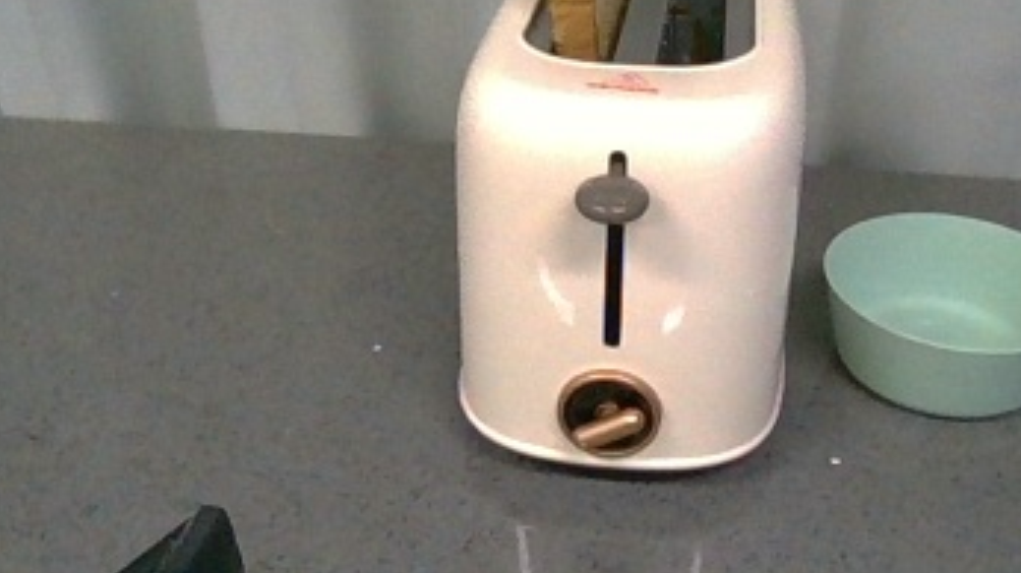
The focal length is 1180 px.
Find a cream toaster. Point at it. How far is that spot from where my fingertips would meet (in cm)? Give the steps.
Where the fingertips would meet: at (697, 557), depth ~ 10.2 cm
Cream toaster: at (627, 181), depth ~ 38.2 cm
Ahead = object depth - fingertip depth = 38.2 - 10.2 = 28.0 cm
Right of the fingertips ~ 0.2 cm
Down from the fingertips ~ -6.2 cm
Distance = sqrt(ahead**2 + right**2 + down**2) = sqrt(28.0**2 + 0.2**2 + (-6.2)**2) = 28.7 cm
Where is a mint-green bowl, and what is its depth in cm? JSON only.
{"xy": [960, 314], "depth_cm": 58.8}
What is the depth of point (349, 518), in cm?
45.5
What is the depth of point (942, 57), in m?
0.706
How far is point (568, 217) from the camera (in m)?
0.403
